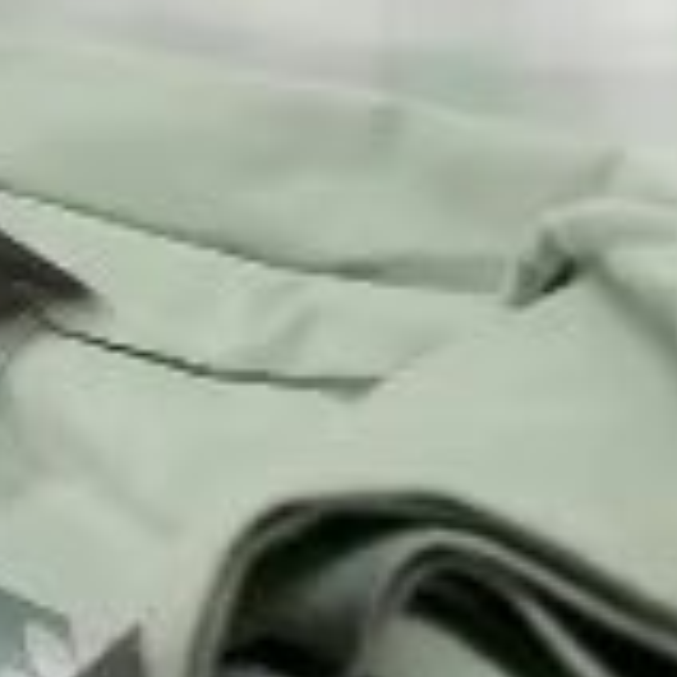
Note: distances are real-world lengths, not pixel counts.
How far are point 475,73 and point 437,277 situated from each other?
5.5 centimetres

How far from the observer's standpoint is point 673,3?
1.242 feet

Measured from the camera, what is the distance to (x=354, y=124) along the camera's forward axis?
413 mm

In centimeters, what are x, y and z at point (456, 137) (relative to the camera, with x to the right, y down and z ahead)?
(3.1, -5.4, 40.2)

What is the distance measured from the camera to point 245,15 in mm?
426

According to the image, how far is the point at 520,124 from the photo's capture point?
395mm

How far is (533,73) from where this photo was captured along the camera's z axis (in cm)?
39.3

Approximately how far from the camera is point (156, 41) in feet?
1.440

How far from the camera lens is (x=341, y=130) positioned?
41.4cm

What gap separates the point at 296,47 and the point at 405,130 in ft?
0.137

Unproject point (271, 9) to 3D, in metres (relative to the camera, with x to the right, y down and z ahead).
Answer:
(-0.019, -0.094, 0.423)

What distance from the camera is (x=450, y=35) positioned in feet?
1.320

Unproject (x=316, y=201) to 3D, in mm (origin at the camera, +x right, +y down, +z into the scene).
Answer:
(-6, -39, 417)

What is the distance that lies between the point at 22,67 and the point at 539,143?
16.9 cm

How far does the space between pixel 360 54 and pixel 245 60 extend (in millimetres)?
36

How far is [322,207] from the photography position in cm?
41.7

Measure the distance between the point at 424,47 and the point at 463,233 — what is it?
0.170 ft
